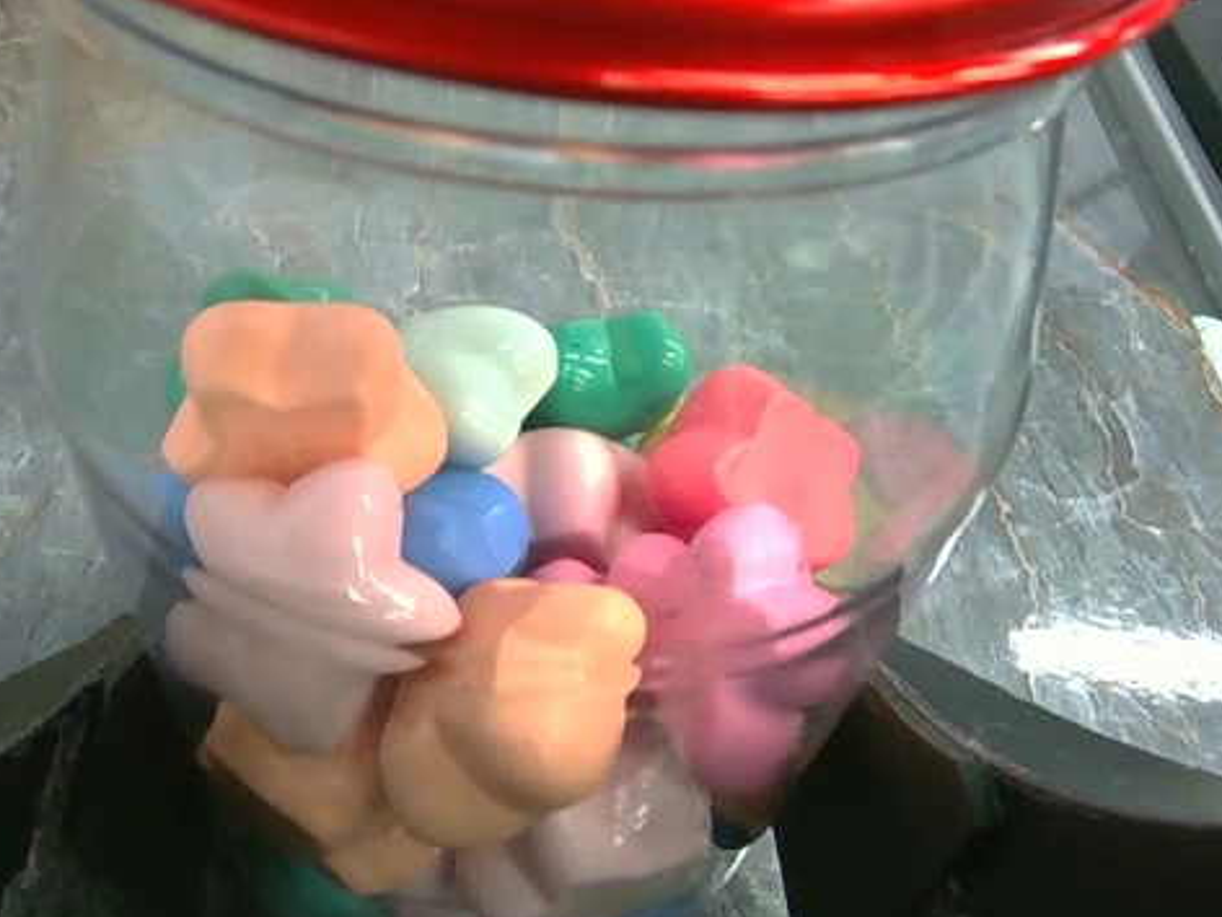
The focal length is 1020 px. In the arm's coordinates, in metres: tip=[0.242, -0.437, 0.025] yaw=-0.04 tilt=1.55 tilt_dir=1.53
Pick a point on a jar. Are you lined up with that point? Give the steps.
Jar: at (477, 519)
Spot straight below the gripper: (487, 632)
Error right in the image ≈ -0.010 m
Error up in the image ≈ -0.029 m, after correcting for the viewing angle (in raw pixels, the point is above the landing spot)
Image right, in the arm's axes = (cos(yaw), sin(yaw)) = (cos(-0.04), sin(-0.04)) = (0.999, -0.040)
Image up, in the arm's axes = (-sin(yaw), cos(yaw)) = (0.040, 0.999)
Move = error right · image right + error up · image up = -0.010 · (0.999, -0.040) + (-0.029) · (0.040, 0.999) = (-0.011, -0.029) m
Goal = tip + move = (0.242, -0.437) + (-0.011, -0.029) = (0.231, -0.466) m
Distance to move = √((-0.011)² + (-0.029)²) = 0.031 m
Lined up (within 0.02 m)? 0.031 ≥ 0.02, so no
